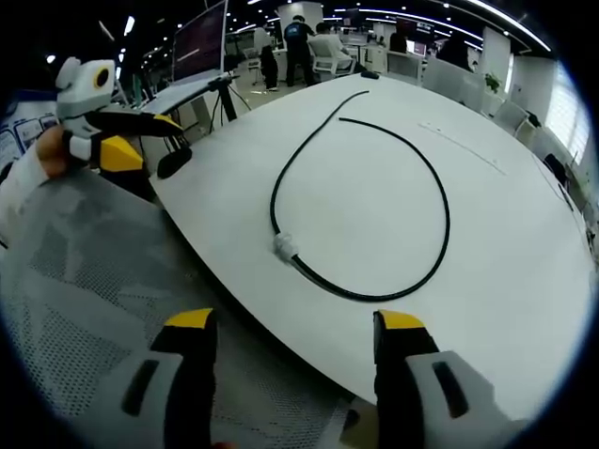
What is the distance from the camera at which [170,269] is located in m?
0.233

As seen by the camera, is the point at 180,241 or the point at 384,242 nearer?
the point at 384,242

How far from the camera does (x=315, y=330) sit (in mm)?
181

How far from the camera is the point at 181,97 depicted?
1.124 ft

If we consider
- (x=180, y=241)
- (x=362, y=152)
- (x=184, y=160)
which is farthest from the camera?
(x=184, y=160)

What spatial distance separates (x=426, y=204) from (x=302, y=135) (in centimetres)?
29.0

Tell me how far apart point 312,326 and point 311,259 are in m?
0.078

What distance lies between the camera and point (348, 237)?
0.802 feet

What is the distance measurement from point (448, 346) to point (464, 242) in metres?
0.151

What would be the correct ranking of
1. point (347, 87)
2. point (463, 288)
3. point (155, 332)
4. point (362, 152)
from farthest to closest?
point (347, 87) > point (362, 152) > point (463, 288) > point (155, 332)

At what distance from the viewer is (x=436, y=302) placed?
0.177 m

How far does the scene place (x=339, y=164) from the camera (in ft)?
1.087

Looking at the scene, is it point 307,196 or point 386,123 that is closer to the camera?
point 307,196

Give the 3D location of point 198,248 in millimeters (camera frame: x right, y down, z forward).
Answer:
(-142, 34, 255)

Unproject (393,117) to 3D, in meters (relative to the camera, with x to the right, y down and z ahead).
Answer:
(0.261, -0.296, 0.449)

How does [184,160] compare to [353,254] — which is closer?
[353,254]

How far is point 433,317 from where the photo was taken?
16.8cm

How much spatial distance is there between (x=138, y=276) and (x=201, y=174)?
0.251m

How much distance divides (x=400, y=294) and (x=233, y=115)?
2.441ft

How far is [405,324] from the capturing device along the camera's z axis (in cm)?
7.3

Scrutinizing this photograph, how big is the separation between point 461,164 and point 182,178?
0.615 metres

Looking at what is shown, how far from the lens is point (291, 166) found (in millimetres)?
340

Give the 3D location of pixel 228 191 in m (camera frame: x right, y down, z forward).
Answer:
(-0.119, -0.057, 0.319)
